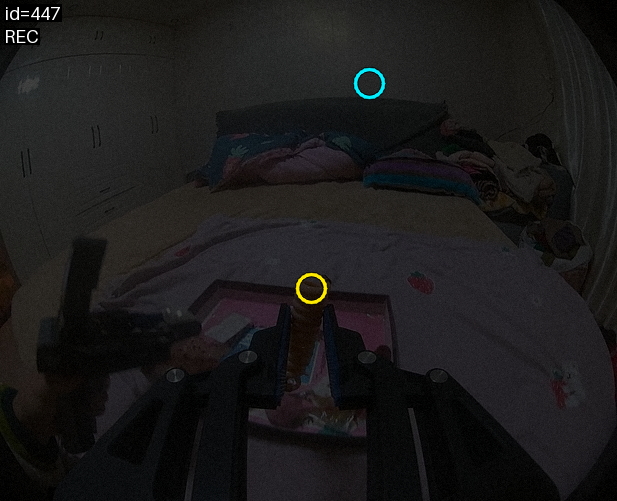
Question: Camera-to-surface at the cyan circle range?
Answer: 166.2cm

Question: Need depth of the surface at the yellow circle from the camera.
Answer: 11.8cm

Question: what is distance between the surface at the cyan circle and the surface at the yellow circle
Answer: 224.3cm

